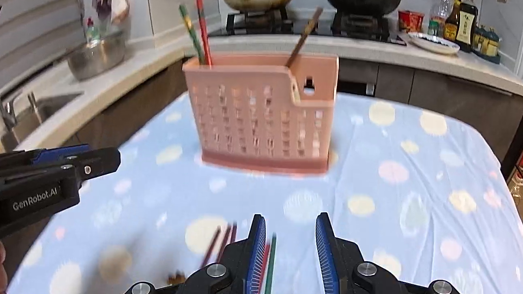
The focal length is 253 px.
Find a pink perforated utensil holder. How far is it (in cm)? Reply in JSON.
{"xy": [267, 115], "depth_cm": 29.1}
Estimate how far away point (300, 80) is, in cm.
31.7
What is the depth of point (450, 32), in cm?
85.0
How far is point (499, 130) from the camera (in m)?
0.71
